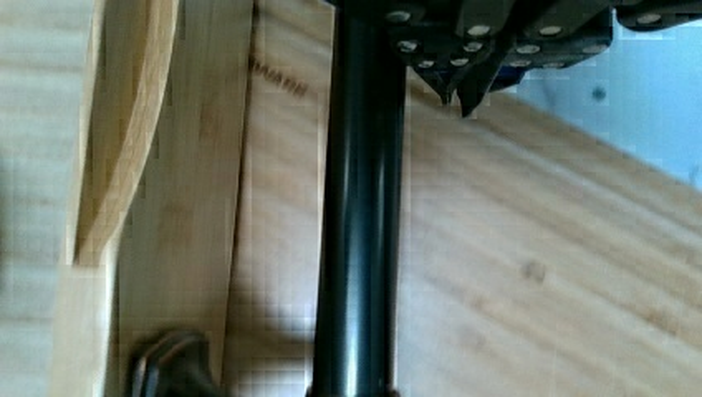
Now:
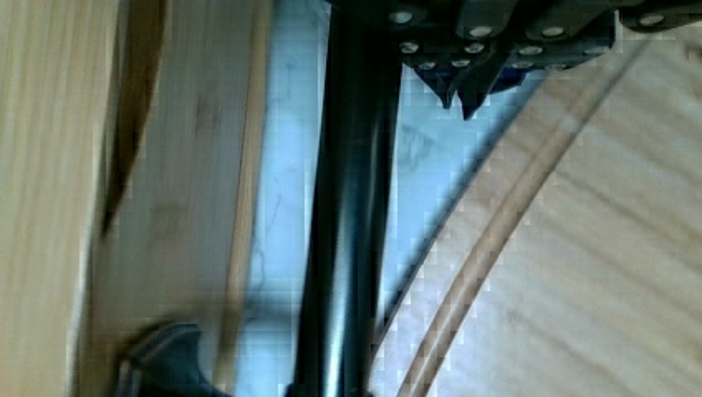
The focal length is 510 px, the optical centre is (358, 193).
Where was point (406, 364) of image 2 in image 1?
out of view
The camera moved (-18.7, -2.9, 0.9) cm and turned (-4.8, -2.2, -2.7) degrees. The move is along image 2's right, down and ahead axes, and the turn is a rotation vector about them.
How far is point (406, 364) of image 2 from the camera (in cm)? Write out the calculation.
Same point in image 1: out of view, so can't triangulate
Estimated depth: about 20.3 cm
